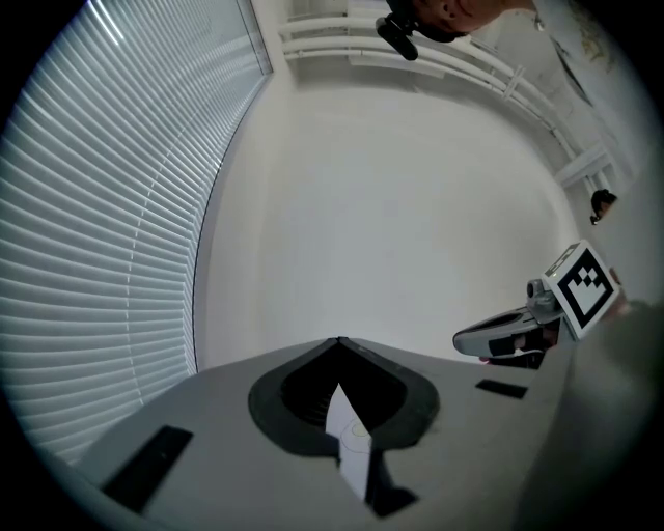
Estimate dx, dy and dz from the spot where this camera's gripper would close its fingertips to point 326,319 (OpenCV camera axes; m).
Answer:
(-0.034, 0.151, 0.442)

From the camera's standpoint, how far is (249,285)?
54.0cm

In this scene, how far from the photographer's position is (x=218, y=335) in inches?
14.14

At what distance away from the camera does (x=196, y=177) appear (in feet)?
1.017

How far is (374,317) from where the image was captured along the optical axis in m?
0.543

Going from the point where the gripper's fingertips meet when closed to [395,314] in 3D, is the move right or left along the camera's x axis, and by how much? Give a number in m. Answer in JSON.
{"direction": "right", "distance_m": 0.222}

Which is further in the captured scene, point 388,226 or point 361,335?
point 388,226

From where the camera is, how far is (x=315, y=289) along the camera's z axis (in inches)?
22.56

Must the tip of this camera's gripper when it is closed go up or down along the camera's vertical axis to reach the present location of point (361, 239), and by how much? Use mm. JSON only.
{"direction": "up", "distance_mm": 151}

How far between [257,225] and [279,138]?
57.5 centimetres

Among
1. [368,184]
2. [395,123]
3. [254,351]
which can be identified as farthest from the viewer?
[395,123]

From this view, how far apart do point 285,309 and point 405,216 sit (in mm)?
609

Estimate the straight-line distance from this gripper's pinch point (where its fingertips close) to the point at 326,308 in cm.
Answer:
46.3

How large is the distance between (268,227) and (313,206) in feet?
0.700

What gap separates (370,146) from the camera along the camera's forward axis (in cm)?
68.3

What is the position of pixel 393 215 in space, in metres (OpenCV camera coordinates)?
(0.250, -0.203, 0.609)

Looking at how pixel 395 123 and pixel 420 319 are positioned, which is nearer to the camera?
pixel 420 319

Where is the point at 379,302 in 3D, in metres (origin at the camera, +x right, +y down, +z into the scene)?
(0.168, 0.140, 0.552)

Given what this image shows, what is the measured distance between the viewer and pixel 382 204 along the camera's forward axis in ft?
2.031

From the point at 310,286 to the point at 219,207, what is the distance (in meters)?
0.401

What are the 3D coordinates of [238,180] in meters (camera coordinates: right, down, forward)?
(-0.333, -0.292, 0.460)

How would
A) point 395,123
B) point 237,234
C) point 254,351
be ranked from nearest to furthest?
point 237,234 < point 254,351 < point 395,123

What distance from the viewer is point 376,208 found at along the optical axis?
617 millimetres

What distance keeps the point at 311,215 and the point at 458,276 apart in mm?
661

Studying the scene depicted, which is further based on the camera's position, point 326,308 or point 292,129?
point 292,129

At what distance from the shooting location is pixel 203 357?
29.2 cm

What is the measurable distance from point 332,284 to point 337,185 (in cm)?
43.2
